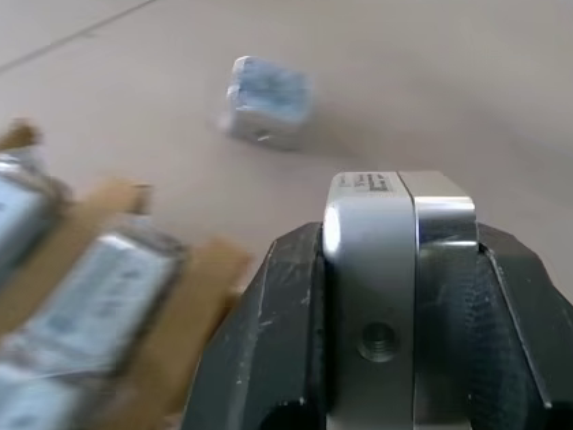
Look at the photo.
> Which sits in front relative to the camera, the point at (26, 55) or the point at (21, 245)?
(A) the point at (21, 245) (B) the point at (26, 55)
A
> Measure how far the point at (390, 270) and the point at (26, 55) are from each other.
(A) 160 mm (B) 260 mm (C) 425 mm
B
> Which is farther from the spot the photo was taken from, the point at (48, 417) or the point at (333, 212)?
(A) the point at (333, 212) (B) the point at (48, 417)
B
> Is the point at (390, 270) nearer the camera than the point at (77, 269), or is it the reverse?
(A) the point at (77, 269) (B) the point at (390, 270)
B
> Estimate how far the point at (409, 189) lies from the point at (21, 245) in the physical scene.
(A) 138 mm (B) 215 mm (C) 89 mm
A
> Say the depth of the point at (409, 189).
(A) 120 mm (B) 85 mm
B
